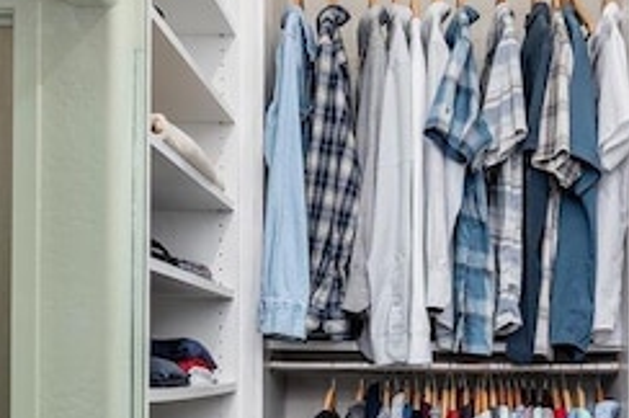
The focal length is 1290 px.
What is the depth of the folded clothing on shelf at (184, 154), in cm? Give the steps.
Opposite edges: (149, 123), (224, 185)
Real size ≈ 16.4 cm
Size in the image = √((224 - 149)² + (185 - 123)²) = 97 px
Distance from the camera = focal length × real size / size in the image = 1290 × 16.4 / 97 = 218.1 cm
